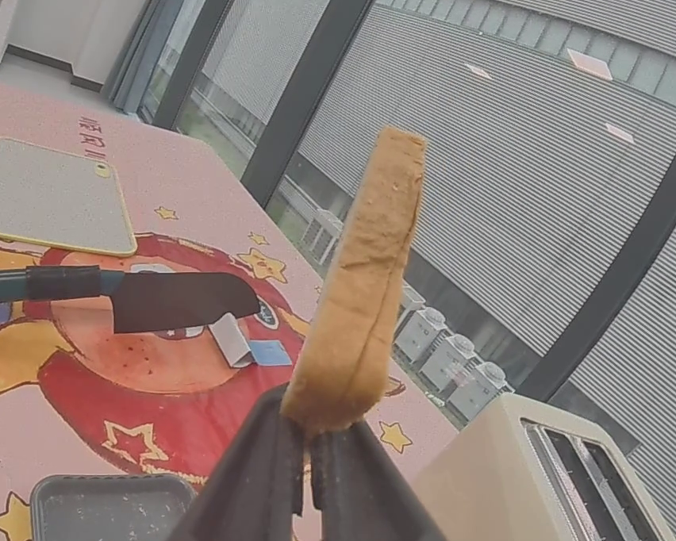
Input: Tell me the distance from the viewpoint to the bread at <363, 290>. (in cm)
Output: 8.0 centimeters
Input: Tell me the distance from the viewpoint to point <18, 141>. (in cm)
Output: 50.5 centimeters
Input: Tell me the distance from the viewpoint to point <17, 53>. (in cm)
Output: 257.8 centimeters
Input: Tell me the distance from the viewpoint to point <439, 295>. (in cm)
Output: 130.9 centimeters
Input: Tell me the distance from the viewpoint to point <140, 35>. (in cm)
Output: 280.1 centimeters
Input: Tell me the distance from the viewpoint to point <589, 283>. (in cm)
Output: 100.3 centimeters
